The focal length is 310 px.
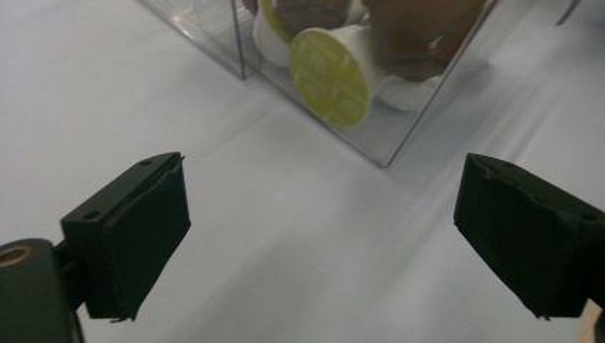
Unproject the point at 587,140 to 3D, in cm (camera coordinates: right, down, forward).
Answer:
(17.6, -1.9, 19.1)

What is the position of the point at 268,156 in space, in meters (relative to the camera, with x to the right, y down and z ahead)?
(-0.019, -0.009, 0.173)

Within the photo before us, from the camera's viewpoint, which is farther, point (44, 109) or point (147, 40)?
point (147, 40)

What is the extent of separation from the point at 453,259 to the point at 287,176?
0.09 metres

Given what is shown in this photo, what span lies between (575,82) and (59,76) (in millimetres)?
356

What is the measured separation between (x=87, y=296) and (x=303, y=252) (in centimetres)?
9.3

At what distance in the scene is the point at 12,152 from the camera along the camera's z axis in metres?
0.17

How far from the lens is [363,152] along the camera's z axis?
177mm

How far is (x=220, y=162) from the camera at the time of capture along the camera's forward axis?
0.557ft

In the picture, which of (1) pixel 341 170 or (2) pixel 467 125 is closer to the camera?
(1) pixel 341 170

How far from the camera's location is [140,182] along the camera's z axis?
0.08 metres

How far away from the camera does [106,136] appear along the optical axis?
176mm

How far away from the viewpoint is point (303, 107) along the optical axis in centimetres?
19.4

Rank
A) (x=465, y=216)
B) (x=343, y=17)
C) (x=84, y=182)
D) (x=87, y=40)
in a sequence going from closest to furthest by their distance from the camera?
(x=465, y=216) → (x=343, y=17) → (x=84, y=182) → (x=87, y=40)

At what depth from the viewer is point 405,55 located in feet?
0.42

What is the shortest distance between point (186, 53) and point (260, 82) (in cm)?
6.1

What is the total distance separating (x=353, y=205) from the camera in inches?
6.27

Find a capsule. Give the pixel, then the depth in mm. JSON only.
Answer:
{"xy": [328, 77], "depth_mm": 152}
